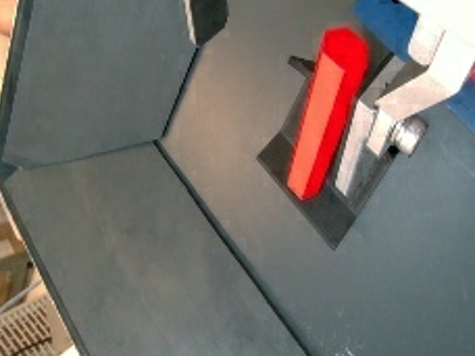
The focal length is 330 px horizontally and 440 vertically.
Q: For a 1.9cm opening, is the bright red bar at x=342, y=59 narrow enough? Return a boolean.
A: False
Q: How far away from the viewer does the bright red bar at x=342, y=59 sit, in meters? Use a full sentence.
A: The bright red bar at x=342, y=59 is at a depth of 0.249m.
